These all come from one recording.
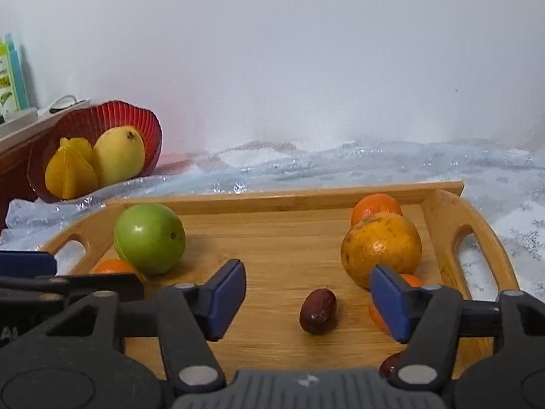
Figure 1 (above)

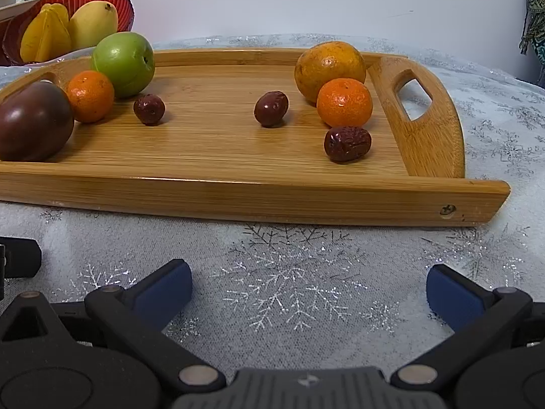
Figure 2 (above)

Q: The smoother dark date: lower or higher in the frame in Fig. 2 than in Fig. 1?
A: higher
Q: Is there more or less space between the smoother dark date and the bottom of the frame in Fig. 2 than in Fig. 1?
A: more
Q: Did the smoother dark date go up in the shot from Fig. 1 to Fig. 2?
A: yes
